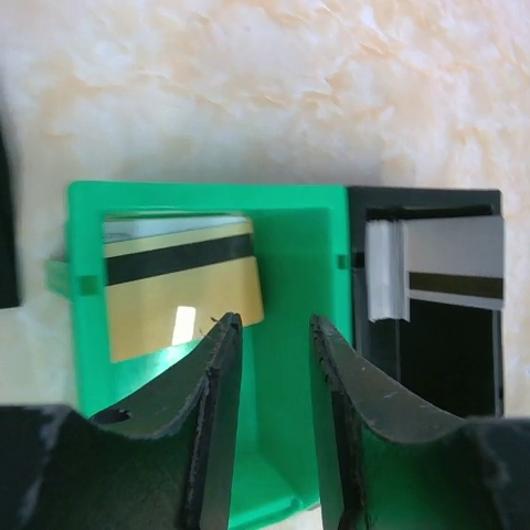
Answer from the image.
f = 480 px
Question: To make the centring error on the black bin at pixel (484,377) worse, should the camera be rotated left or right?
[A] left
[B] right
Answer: [A]

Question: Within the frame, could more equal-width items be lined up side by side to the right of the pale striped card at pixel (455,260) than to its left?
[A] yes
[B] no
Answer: [B]

